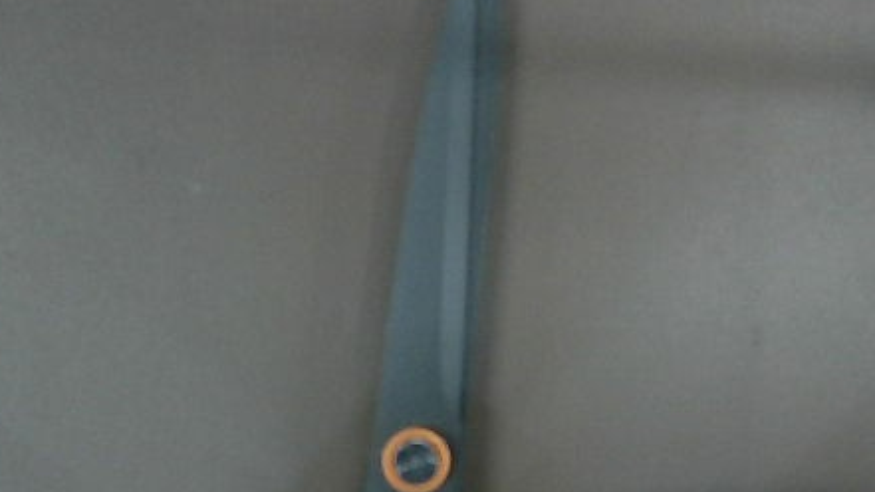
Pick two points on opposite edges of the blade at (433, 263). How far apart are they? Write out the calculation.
True size ≈ 1.3 cm
Edges: (398, 260), (479, 267)
Size in pixels = √((479 - 398)² + (267 - 260)²) = 81 px
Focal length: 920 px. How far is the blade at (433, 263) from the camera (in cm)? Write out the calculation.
Distance from the camera = focal length × true size / size in pixels = 920 × 1.3 / 81 = 14.8 cm
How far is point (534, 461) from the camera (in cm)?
15.2
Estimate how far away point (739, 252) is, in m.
0.148
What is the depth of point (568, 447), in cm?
15.1
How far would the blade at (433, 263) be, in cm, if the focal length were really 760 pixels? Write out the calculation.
Distance from the camera = focal length × true size / size in pixels = 760 × 1.3 / 81 = 12.2 cm
